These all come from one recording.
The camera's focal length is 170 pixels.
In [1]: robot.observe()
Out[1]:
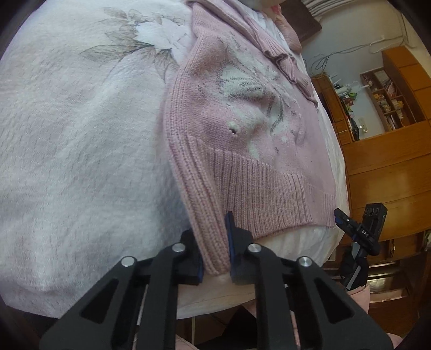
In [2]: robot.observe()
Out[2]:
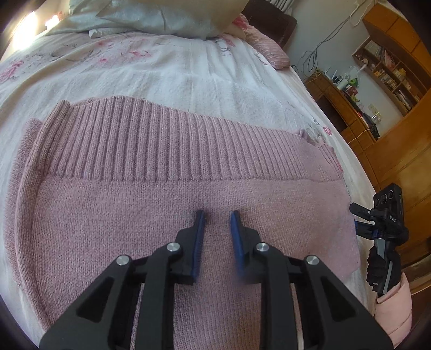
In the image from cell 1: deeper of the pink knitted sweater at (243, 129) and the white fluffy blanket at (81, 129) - the pink knitted sweater
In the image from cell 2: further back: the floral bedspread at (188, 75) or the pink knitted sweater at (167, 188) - the floral bedspread
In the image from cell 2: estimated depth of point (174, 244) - 77 mm
